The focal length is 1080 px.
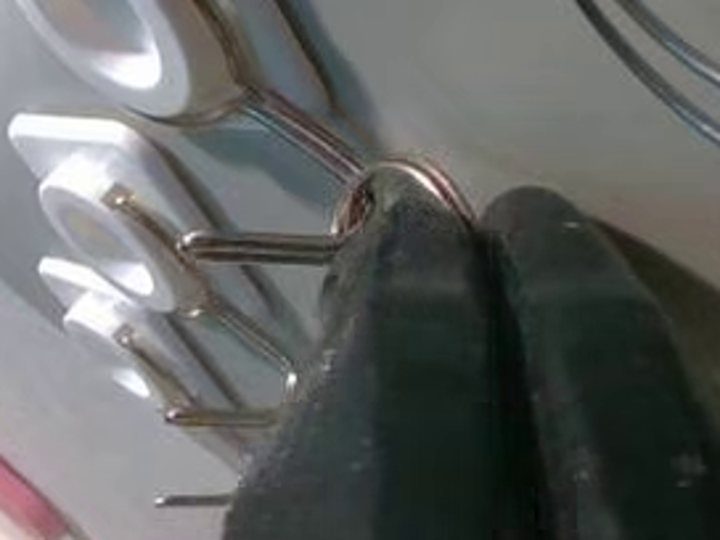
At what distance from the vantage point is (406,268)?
78 millimetres

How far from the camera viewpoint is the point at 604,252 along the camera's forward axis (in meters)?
0.082

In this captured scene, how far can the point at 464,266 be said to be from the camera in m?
0.080

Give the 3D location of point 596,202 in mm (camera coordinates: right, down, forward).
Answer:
(22, -6, 100)

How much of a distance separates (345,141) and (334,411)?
6.2 centimetres

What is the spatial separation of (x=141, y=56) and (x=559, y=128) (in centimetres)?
5.8

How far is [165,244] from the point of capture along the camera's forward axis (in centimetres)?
17.8

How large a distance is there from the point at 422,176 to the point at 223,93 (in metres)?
0.025

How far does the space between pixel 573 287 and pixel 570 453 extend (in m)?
0.016

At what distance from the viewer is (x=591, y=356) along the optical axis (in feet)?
0.225

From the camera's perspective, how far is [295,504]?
6.2 cm

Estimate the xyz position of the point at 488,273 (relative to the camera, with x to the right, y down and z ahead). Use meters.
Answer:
(0.010, 0.000, 0.082)

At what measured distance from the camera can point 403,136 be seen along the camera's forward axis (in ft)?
0.381

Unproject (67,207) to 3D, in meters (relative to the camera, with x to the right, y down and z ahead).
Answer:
(-0.051, -0.011, 0.190)

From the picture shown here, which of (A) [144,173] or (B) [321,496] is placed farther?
(A) [144,173]

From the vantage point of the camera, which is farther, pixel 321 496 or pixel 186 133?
pixel 186 133

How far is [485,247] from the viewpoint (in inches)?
3.51

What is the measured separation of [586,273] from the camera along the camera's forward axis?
0.078 metres

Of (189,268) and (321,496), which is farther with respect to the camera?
(189,268)

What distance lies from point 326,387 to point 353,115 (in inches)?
2.21
